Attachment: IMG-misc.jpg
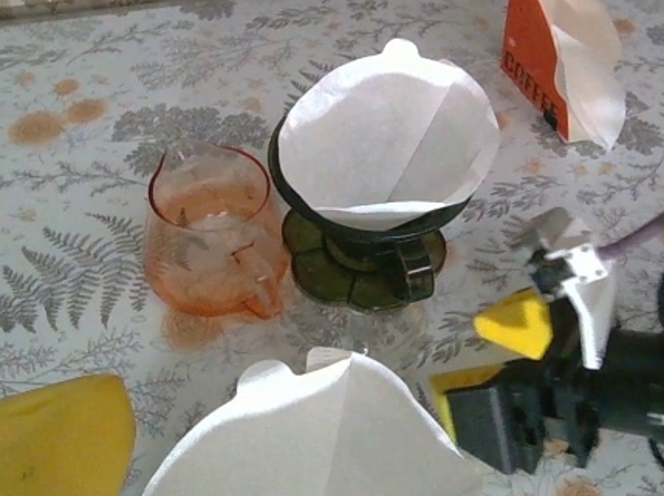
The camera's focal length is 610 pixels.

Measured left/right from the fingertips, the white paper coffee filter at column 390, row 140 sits two centimetres to the left.
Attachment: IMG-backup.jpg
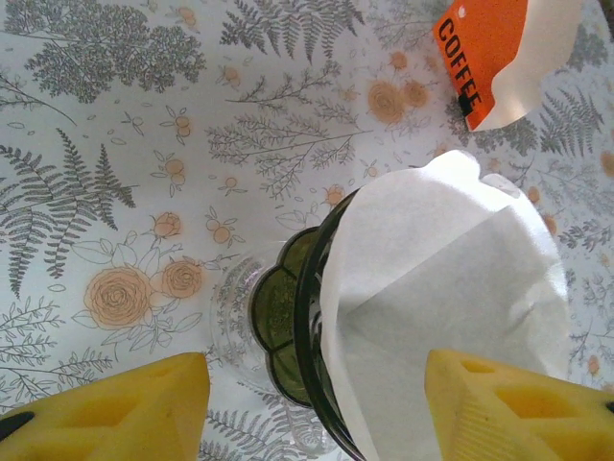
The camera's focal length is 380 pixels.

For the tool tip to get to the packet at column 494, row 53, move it seventeen centimetres to the right, seven centimetres up and thirty-two centimetres forward.
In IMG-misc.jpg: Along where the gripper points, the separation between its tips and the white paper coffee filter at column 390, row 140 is twenty-three centimetres.
